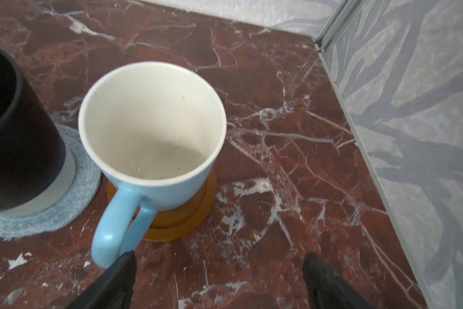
distance left right from fingers to the light blue cup?
Roughly 5.2 cm to the left for the light blue cup.
Up or down from the gripper's aim in the wrist cam: how far to the light blue cup?
Target offset 6.4 cm up.
sideways offset the black mug vs gripper
Roughly 11.6 cm to the left.
Estimate how much forward motion is left before the fingertips draw level with the light blue cup.
Roughly 7.6 cm ahead of the tips.
Checking: how far is the black mug from my camera right now?
The camera is 10.5 cm from the black mug.
